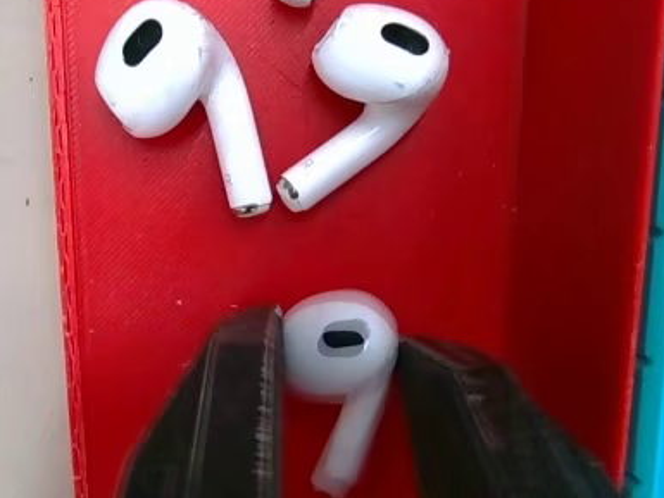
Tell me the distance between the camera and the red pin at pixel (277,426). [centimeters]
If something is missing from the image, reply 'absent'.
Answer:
absent
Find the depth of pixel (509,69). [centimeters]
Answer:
12
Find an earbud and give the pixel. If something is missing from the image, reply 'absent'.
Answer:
(338,354)
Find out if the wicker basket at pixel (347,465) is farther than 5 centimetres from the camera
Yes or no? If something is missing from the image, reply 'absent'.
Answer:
absent
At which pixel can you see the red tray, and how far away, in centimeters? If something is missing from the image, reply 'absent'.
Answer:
(473,99), 12 centimetres
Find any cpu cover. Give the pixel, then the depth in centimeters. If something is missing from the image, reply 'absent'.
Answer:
absent
